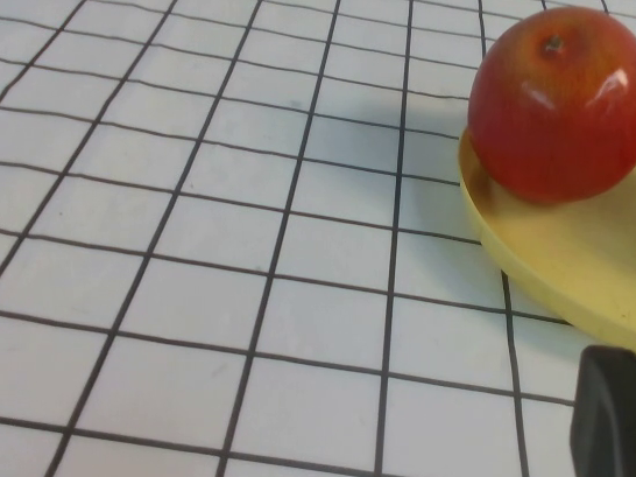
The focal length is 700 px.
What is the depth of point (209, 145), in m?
0.34
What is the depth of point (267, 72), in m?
0.39
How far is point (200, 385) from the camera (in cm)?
23.9
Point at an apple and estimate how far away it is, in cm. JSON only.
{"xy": [564, 105], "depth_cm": 28.0}
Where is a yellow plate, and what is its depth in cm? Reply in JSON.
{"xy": [623, 262], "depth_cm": 31.2}
